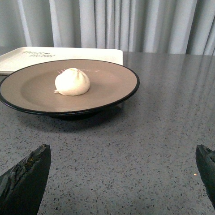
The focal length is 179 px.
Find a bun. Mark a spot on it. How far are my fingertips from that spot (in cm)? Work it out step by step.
Where the fingertips would meet: at (118, 149), depth ≈ 10.0 cm
Bun: at (72, 81), depth ≈ 28.4 cm
Ahead = object depth - fingertip depth = 28.4 - 10.0 = 18.4 cm
Right of the fingertips ≈ -6.0 cm
Down from the fingertips ≈ -6.7 cm
Distance = √(ahead² + right² + down²) = √(18.4² + (-6.0)² + (-6.7)²) = 20.5 cm
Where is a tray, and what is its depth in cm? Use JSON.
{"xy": [15, 60], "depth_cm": 55.5}
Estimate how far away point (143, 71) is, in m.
0.483
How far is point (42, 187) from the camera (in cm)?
8.9
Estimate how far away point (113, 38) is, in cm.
67.2
